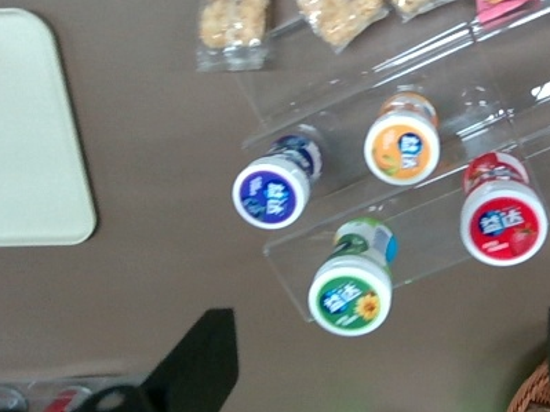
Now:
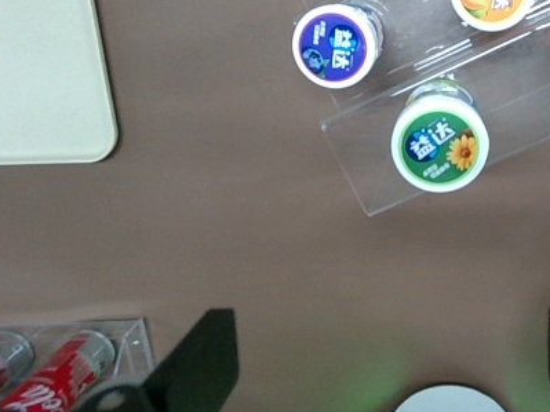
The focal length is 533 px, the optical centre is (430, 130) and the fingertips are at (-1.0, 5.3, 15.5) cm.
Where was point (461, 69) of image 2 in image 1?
[383, 203]
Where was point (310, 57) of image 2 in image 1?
[249, 204]
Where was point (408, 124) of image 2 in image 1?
[322, 285]
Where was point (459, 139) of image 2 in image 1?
[365, 297]
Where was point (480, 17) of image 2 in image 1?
[392, 174]
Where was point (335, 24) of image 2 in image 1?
[269, 179]
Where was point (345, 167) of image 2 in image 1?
[286, 283]
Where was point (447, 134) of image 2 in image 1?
[354, 294]
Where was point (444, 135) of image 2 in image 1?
[352, 294]
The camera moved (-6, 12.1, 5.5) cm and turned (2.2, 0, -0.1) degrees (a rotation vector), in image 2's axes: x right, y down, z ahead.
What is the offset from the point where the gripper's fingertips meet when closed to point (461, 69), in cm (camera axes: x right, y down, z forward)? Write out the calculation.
Same point in image 1: (383, 203)
Lens distortion: small
Without the rotation = (383, 203) rotated by (-2.2, 0, 0.1) degrees = (383, 224)
Disparity in y = 224 - 69 = 155 px
Pixels from centre = 224 - 130 = 94 px
Depth = (focal length · move down - pixels from centre · move ahead) / disparity = (533 · 12.1 - 94 · 5.5) / 155 = (6449.3 - 517) / 155 = 5932.3 / 155 = 38.3 cm
Right of the camera = (x - centre x) · depth / focal length = (461 - 430) · 38.3 / 533 = 2.2 cm
Down from the camera = (y - centre y) · depth / focal length = (69 - 130) · 38.3 / 533 = -4.4 cm
From the fingertips = (right, down, depth) - fingertips = (2.2, -4.4, 38.3) - (-1.0, 5.3, 15.5) = (3.2, -9.7, 22.8) cm
Is that point where the fingertips would close? no
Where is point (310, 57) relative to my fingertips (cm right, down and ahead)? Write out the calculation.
Same point in image 1: (249, 204)
Lens distortion: small
Without the rotation = (249, 204) rotated by (-2.2, 0, 0.1) degrees = (248, 225)
Disparity in y = 225 - 57 = 168 px
Pixels from centre = 225 - 130 = 95 px
Depth = (focal length · move down - pixels from centre · move ahead) / disparity = (533 · 12.1 - 95 · 5.5) / 168 = (6449.3 - 522.5) / 168 = 5926.8 / 168 = 35.3 cm
Right of the camera = (x - centre x) · depth / focal length = (310 - 430) · 35.3 / 533 = -7.9 cm
Down from the camera = (y - centre y) · depth / focal length = (57 - 130) · 35.3 / 533 = -4.8 cm
From the fingertips = (right, down, depth) - fingertips = (-7.9, -4.8, 35.3) - (-1.0, 5.3, 15.5) = (-6.9, -10.1, 19.8) cm
Is that point where the fingertips would close? no
